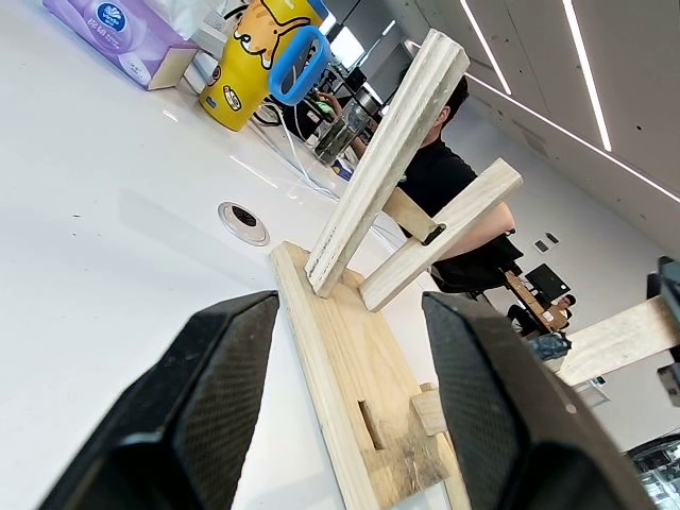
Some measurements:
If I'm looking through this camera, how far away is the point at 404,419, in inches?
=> 10.4 inches.
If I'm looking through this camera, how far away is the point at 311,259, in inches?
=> 11.0 inches.
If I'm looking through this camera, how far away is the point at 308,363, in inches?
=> 9.6 inches.
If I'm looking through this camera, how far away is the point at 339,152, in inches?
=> 30.6 inches.
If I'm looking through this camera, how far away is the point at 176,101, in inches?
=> 16.0 inches.
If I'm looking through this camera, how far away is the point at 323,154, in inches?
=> 30.2 inches.
